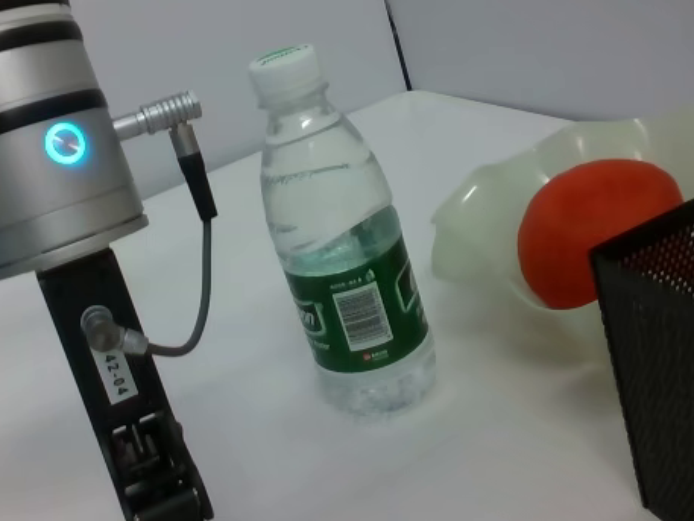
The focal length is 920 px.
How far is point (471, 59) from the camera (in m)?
0.84
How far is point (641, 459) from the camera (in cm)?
32.8
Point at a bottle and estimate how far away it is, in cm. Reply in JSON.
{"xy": [343, 254], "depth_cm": 40.8}
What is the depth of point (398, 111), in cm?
90.5
